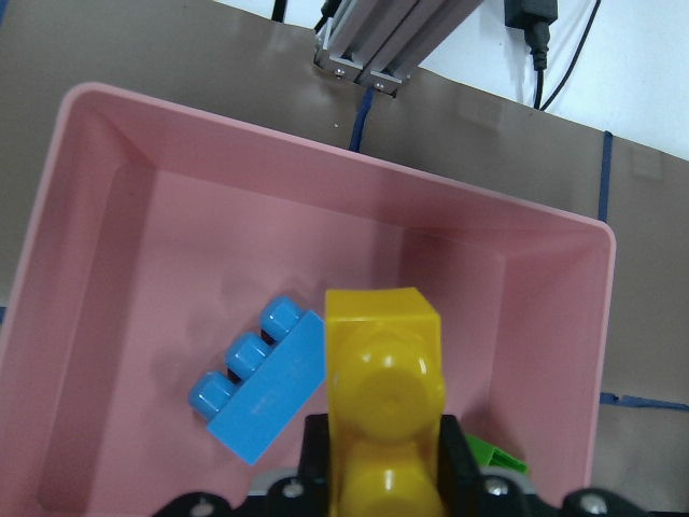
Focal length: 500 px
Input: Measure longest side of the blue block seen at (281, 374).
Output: 0.10 m.
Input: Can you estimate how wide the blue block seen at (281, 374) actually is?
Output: 0.06 m.
